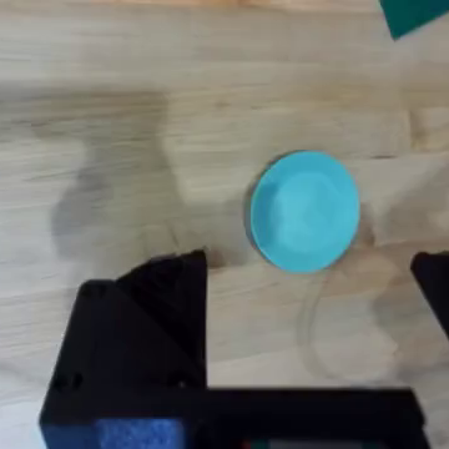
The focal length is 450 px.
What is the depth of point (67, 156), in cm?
36.6
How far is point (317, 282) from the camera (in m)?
0.45
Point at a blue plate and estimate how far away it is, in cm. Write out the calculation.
Location: (303, 200)
Edges: (262, 254), (346, 170)
Size in the image = sqrt((346 - 262)^2 + (254 - 170)^2) = 119 px
Real size: about 11.5 cm
Distance = focal length * real size / size in the image = 450 * 11.5 / 119 = 43.5 cm
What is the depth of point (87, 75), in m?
0.36
